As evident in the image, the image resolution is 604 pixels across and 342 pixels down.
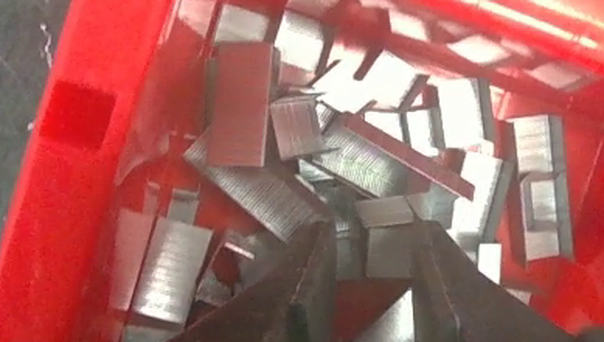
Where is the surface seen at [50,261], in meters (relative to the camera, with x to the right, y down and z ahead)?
(-0.029, 0.010, 0.083)

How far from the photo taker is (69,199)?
82mm

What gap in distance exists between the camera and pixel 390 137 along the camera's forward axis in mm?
147

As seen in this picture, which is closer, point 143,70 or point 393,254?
point 143,70

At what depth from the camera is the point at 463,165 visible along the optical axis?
153mm

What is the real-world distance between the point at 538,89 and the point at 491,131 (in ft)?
0.05

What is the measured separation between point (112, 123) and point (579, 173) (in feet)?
0.38

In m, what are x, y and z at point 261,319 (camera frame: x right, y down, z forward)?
(-0.005, 0.019, 0.089)

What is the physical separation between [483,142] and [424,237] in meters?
0.04

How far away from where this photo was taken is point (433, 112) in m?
0.15

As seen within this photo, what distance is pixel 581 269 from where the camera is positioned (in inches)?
5.99

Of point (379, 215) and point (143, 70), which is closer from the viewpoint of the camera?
point (143, 70)

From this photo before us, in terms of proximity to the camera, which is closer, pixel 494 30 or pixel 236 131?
pixel 494 30

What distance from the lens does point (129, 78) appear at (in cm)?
8.0

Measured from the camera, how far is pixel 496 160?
15.3cm

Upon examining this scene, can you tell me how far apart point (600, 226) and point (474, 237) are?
2.9cm

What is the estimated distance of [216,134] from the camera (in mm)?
142

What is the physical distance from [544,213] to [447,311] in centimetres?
7.9

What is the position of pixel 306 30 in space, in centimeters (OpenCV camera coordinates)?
(0.1, -3.1, 14.9)

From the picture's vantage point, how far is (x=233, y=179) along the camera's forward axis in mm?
142

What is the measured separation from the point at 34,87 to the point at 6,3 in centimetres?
1.9
